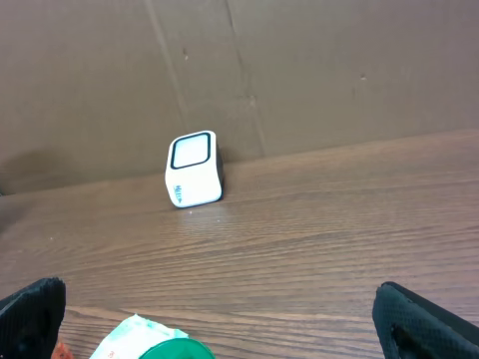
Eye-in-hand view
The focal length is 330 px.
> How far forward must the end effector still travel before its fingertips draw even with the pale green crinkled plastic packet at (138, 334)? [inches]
5.2 in
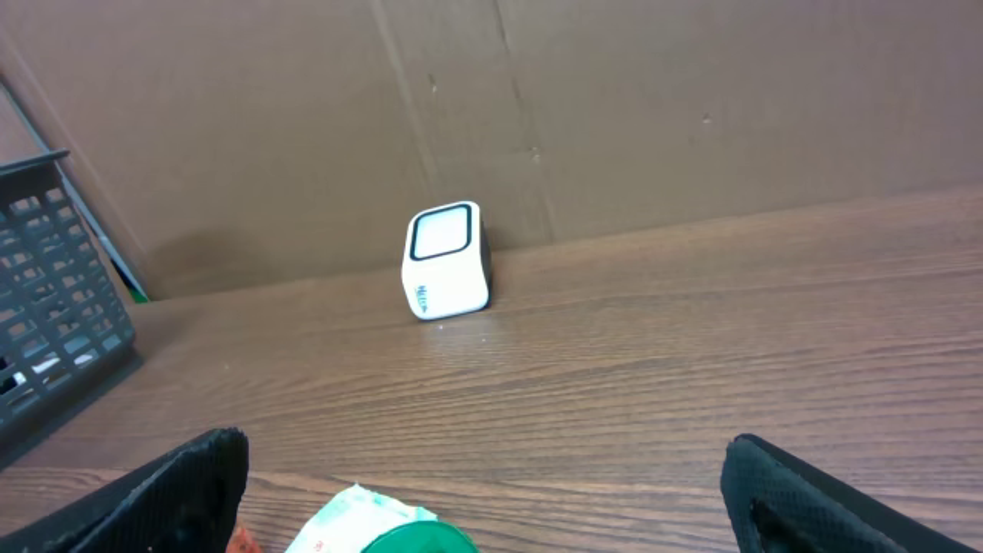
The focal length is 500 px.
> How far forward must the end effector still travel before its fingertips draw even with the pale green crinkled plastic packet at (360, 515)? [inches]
5.2 in
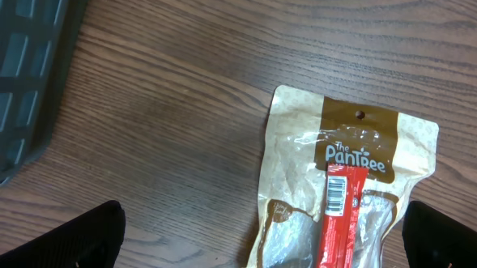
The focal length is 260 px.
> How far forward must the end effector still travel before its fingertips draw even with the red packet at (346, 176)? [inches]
4.0 in
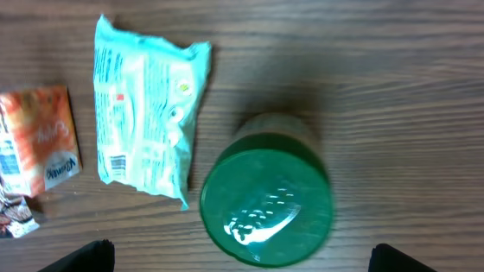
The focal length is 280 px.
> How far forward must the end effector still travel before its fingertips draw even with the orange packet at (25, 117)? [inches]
4.2 in
